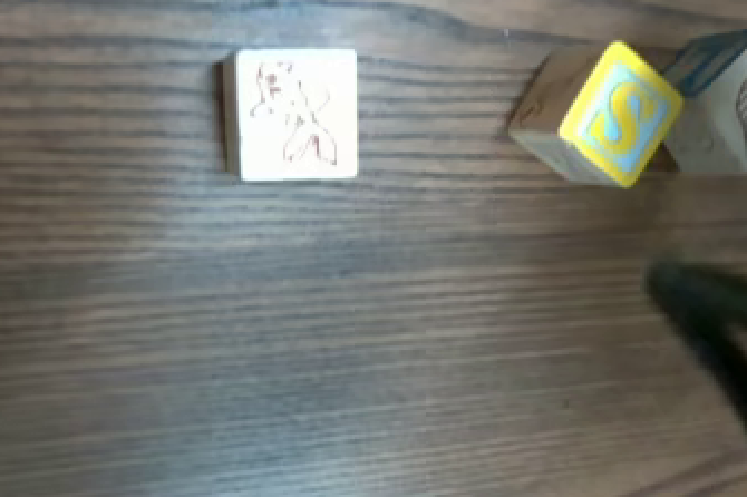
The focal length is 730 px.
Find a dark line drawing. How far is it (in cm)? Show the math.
Pixel: (293, 96)
Edge pixels: (294, 65), (294, 161)
Apparent size = 161 - 65 = 96 px
Physical size: about 2.2 cm
Distance from the camera = focal length * physical size / apparent size = 730 * 2.2 / 96 = 16.7 cm
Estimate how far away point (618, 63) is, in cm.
19.2
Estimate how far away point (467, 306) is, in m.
0.232
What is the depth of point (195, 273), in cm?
20.6
